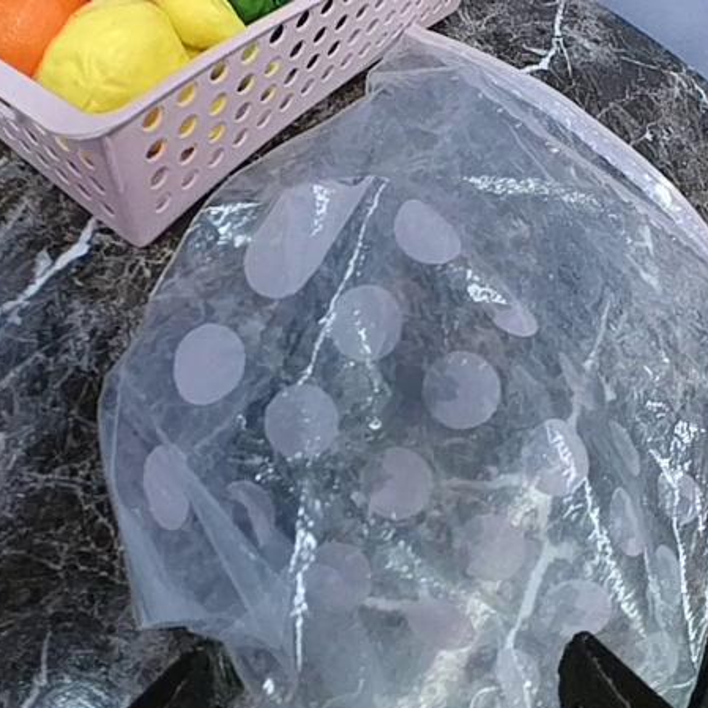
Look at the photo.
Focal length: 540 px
Question: From the camera's view, which side of the orange near (14,30), right or left, is farther from the gripper?
Answer: Left

Question: Would at least one of these be false in the camera view: 'the lemon near (117,48) is right of the gripper', 'the gripper is left of the lemon near (117,48)'?
Answer: Yes

Question: If the orange near (14,30) slid straight toward the gripper, which way would it move across this image, left or right?
Answer: Right

